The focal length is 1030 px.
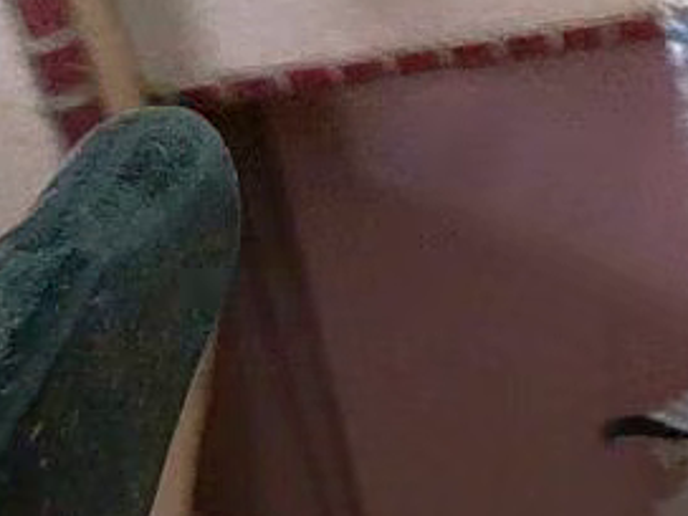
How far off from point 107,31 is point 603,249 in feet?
0.808

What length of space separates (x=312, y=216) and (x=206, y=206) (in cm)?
37.1

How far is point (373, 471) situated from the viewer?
1.920 feet

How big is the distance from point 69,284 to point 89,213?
1.1 cm

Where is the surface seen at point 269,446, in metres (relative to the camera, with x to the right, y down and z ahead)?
(-0.038, 0.100, 0.576)

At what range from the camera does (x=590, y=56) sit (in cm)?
40.8

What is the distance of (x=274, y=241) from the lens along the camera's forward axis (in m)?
0.482

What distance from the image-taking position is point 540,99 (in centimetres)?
42.1

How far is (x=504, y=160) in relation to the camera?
1.449 ft

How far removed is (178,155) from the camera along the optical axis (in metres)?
0.097

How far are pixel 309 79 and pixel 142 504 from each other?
0.303 meters

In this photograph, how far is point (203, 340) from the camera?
0.102 meters

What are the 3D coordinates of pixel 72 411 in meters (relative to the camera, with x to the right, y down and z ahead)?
(-0.018, 0.010, 0.072)

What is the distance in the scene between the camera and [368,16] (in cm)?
36.0

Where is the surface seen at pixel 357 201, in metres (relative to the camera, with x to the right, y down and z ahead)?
(0.007, -0.026, 0.462)

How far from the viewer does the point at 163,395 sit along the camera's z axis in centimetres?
9.0
